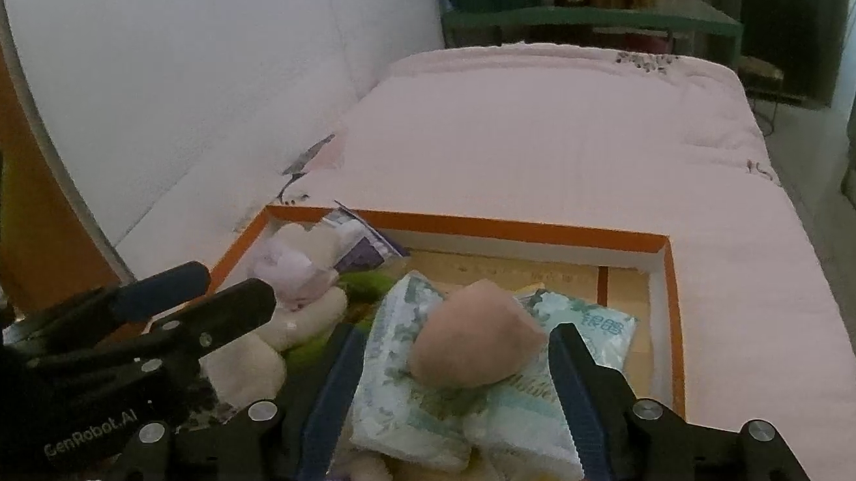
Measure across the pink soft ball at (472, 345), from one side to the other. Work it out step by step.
True size: about 3.8 cm
Edges: (434, 307), (506, 379)
Size in the image = sqrt((506 - 434)^2 + (379 - 307)^2) = 102 px
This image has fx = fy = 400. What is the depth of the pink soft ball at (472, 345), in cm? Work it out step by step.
Depth = focal length * true size / size in the image = 400 * 3.8 / 102 = 14.9 cm
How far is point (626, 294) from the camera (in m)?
0.229
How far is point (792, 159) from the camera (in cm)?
118.6
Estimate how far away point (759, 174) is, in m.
0.302
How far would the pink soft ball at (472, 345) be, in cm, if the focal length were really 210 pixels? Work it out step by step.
Depth = focal length * true size / size in the image = 210 * 3.8 / 102 = 7.8 cm
